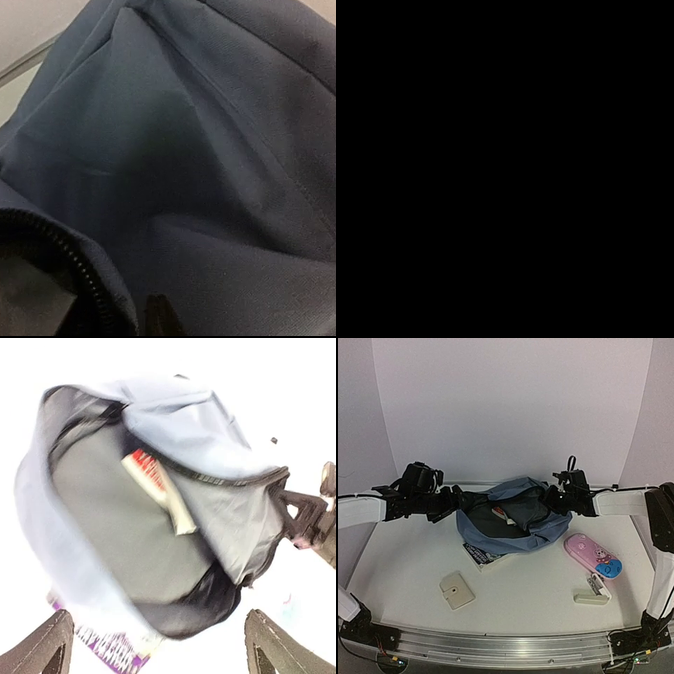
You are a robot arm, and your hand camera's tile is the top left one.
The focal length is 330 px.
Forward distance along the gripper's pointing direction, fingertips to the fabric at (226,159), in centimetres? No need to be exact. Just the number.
12
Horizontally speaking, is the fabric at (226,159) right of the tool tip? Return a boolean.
True
